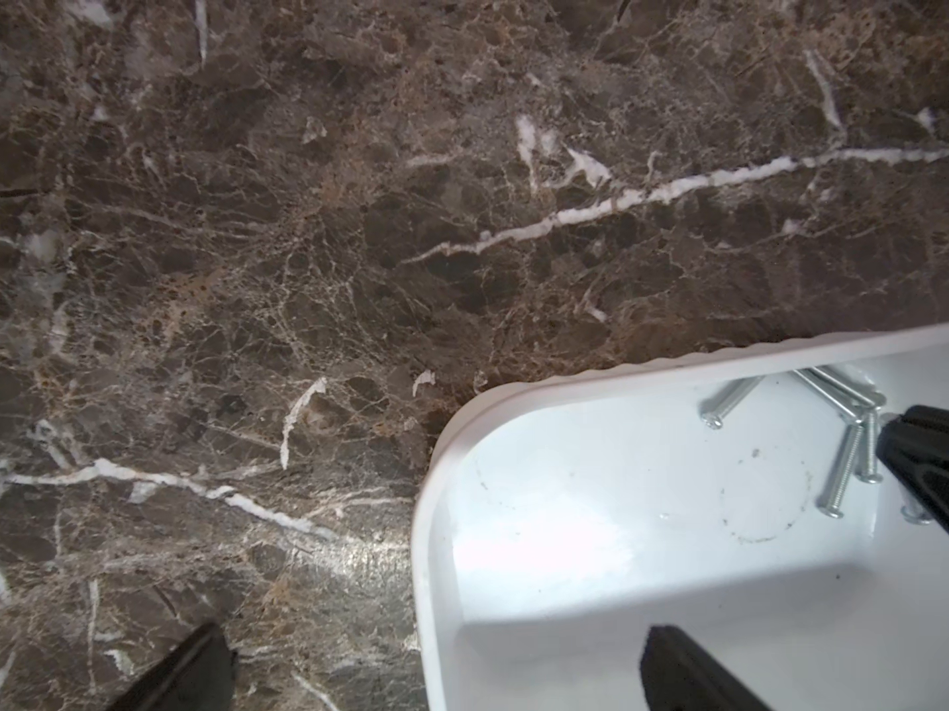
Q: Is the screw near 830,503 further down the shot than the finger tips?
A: no
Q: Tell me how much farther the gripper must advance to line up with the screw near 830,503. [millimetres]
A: 114 mm
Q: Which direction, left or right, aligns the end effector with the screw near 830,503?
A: right
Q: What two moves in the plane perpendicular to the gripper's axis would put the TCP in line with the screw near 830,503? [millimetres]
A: 196 mm to the right, then 57 mm down
